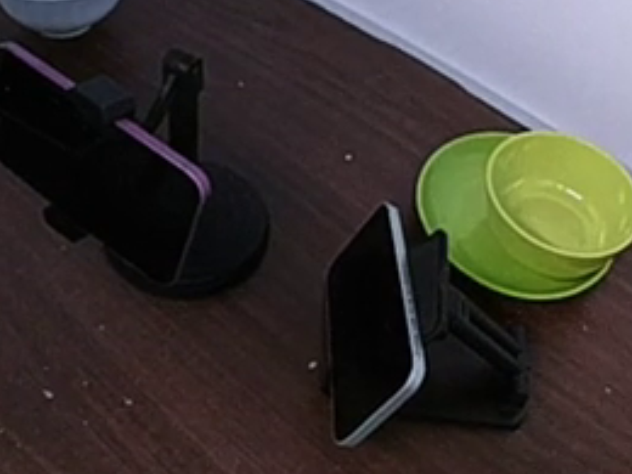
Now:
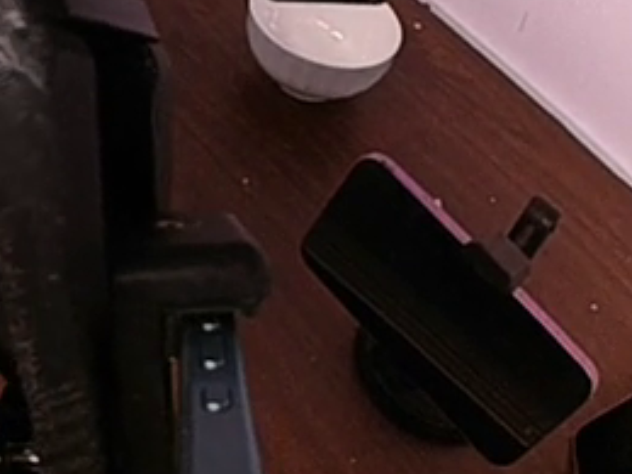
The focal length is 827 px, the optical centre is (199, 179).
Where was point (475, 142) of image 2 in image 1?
[224, 38]
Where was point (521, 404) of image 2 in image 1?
[157, 222]
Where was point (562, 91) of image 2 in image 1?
out of view
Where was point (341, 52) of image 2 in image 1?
out of view
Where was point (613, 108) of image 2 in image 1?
out of view
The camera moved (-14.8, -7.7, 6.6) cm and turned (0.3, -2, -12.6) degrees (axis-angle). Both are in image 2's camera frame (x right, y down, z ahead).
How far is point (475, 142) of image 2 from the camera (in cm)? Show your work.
Match in image 1: (224, 38)
Lens distortion: too large to triangulate
Estimated depth ≈ 63.2 cm
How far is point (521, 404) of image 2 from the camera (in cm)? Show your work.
Match in image 1: (157, 222)
Lens distortion: too large to triangulate
Estimated depth ≈ 32.6 cm
